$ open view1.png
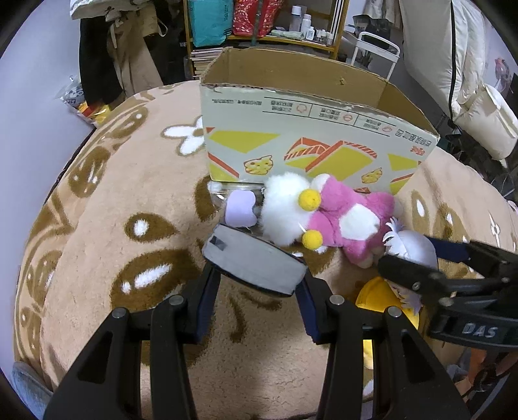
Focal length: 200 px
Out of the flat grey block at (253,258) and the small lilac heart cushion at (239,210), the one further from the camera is the small lilac heart cushion.
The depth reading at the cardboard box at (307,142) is 163 millimetres.
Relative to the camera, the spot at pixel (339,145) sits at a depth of 162 millimetres.
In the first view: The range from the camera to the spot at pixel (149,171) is 220 millimetres.
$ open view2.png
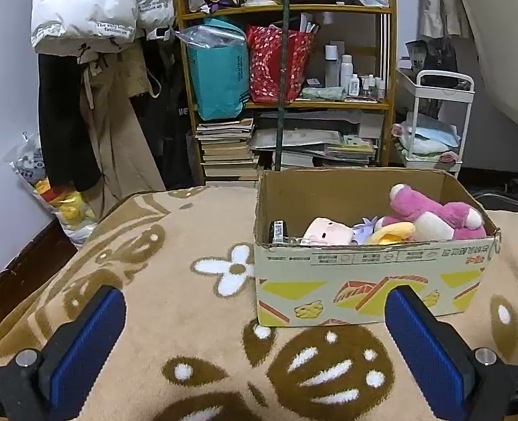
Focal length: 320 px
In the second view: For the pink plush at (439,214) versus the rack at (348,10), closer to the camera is the pink plush.
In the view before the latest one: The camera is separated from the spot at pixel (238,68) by 217 millimetres.
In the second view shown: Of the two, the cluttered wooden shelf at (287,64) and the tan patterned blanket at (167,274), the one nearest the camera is the tan patterned blanket.
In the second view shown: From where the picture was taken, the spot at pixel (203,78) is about 948 millimetres away.
